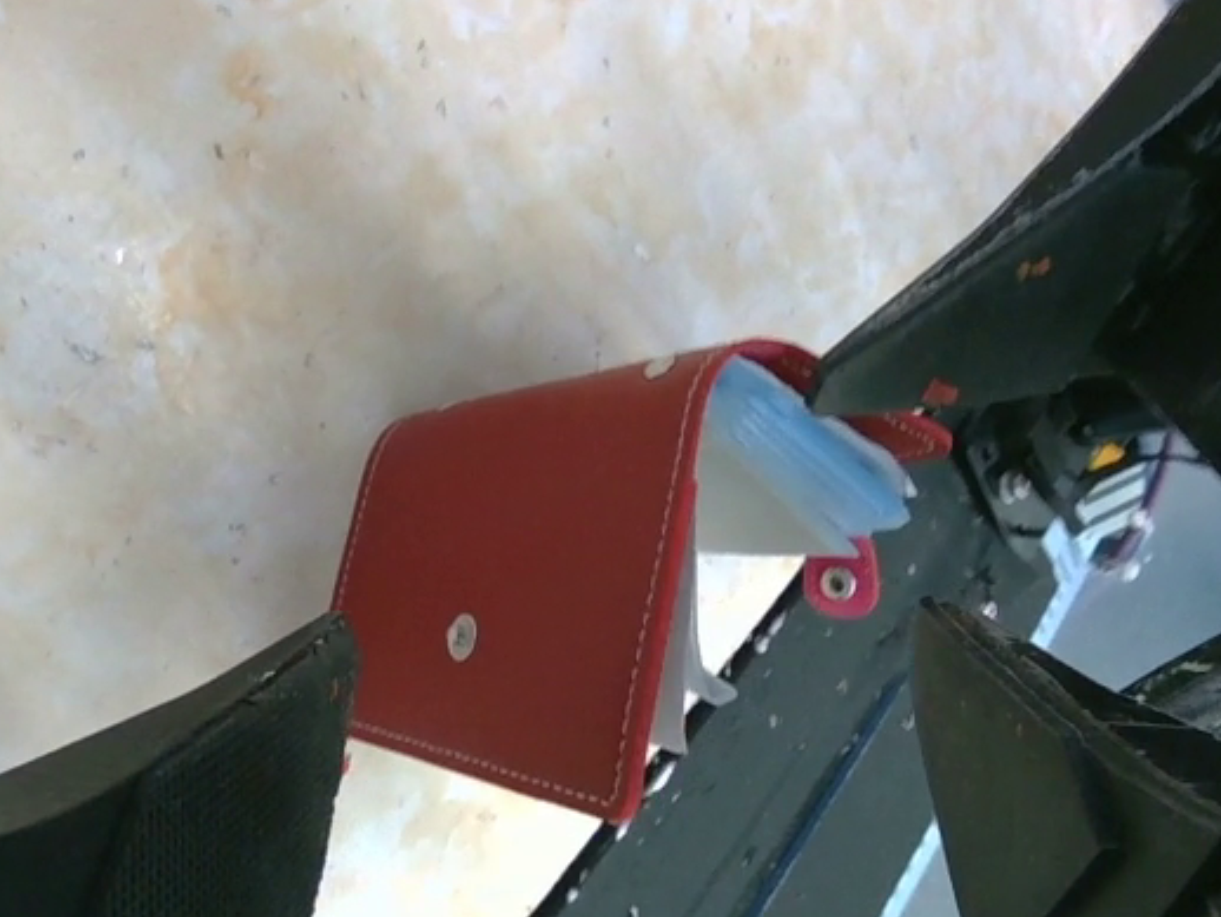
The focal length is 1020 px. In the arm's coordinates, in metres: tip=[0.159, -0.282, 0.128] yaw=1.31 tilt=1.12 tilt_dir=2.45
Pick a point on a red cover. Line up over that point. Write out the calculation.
Red cover: pixel (524, 508)
Where the gripper would land: (405, 618)
Error right in the picture ≈ 0.012 m
Error up in the picture ≈ 0.022 m
Picture right, in the arm's axes = (cos(yaw), sin(yaw)) = (cos(1.31), sin(1.31)) = (0.258, 0.966)
Picture up, in the arm's axes = (-sin(yaw), cos(yaw)) = (-0.966, 0.258)
Move = error right × picture right + error up × picture up = 0.012 × (0.258, 0.966) + 0.022 × (-0.966, 0.258) = (-0.018, 0.017) m
New position = tip + move = (0.159, -0.282) + (-0.018, 0.017) = (0.141, -0.265) m
Length of the move = √((-0.018)² + 0.017²) = 0.025 m
Lined up already (within 0.02 m)? 0.025 ≥ 0.02, so no
